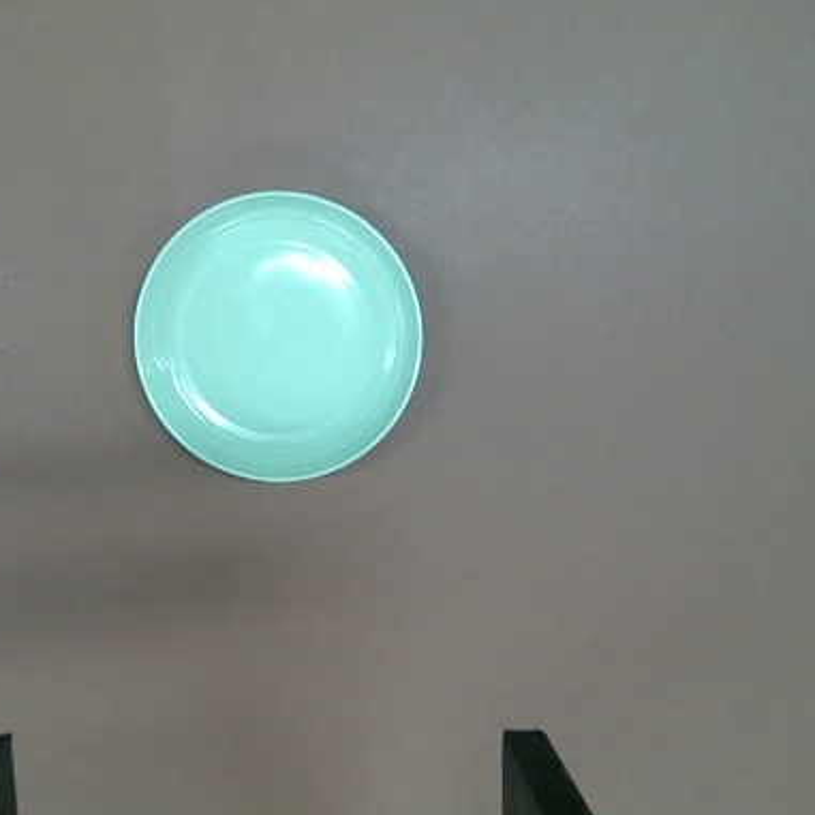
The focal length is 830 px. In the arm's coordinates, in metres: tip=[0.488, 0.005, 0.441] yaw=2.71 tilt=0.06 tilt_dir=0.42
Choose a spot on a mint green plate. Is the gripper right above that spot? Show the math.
Mint green plate: pixel (277, 330)
Going straight down, the gripper lands at: (315, 432)
Offset right in the picture ~ -0.027 m
Offset up in the picture ~ 0.072 m
Picture right, in the arm's axes = (cos(yaw), sin(yaw)) = (cos(2.71), sin(2.71)) = (-0.908, 0.418)
Picture up, in the arm's axes = (-sin(yaw), cos(yaw)) = (-0.418, -0.908)
Move = offset right * picture right + offset up * picture up = -0.027 * (-0.908, 0.418) + 0.072 * (-0.418, -0.908) = (-0.006, -0.077) m
Goal = tip + move = (0.488, 0.005) + (-0.006, -0.077) = (0.482, -0.072) m
Distance to move = sqrt((-0.006)**2 + (-0.077)**2) = 0.077 m
Lined up (within 0.02 m)? 0.077 >= 0.02, so no
